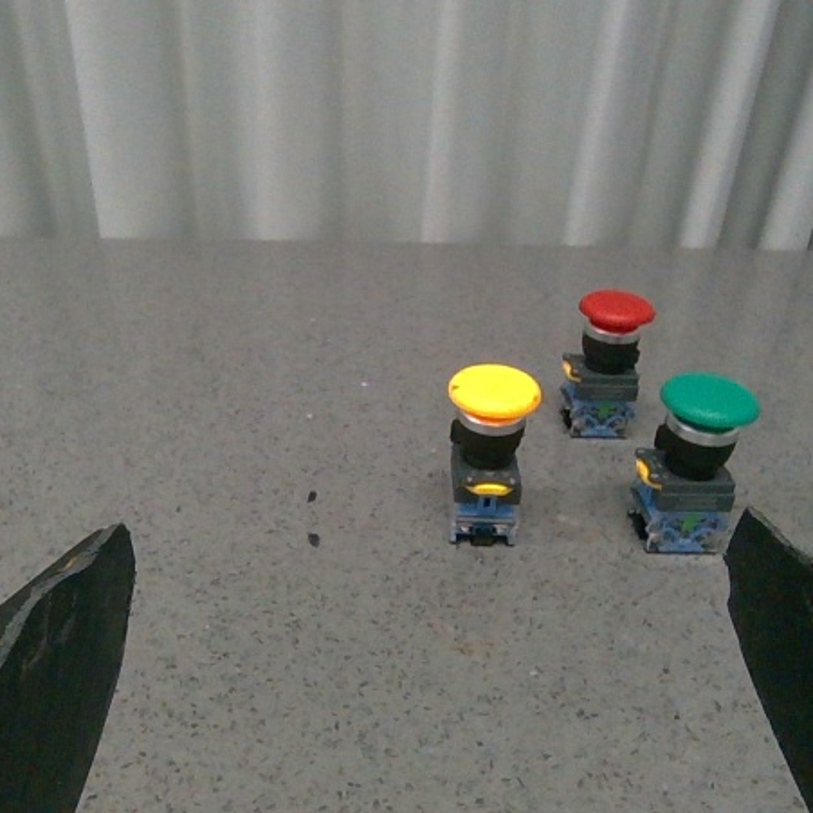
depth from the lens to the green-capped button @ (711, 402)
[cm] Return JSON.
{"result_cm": 29.1}

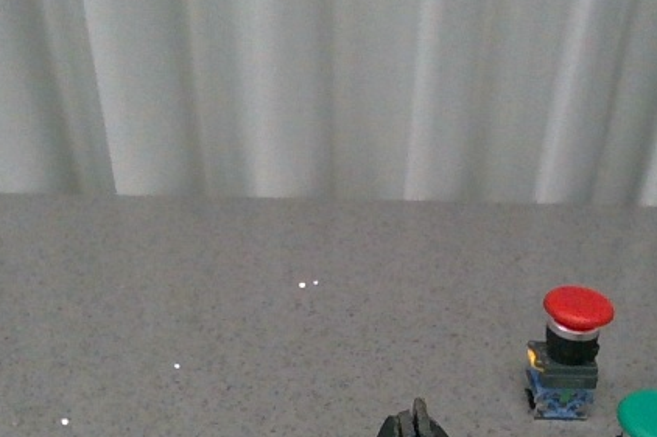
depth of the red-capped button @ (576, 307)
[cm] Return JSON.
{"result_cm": 34.2}

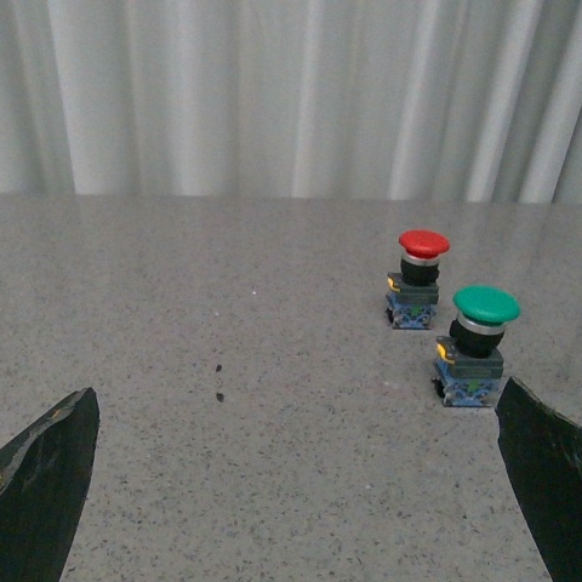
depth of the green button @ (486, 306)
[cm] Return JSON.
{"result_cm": 29.0}

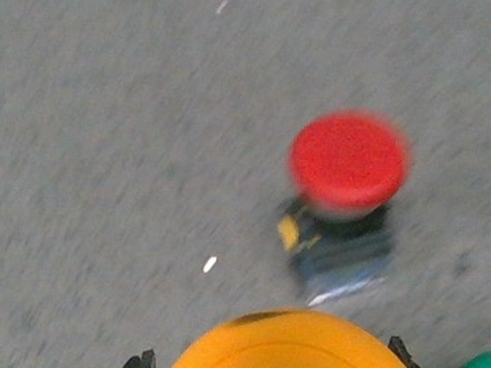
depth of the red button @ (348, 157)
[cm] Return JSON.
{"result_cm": 20.1}

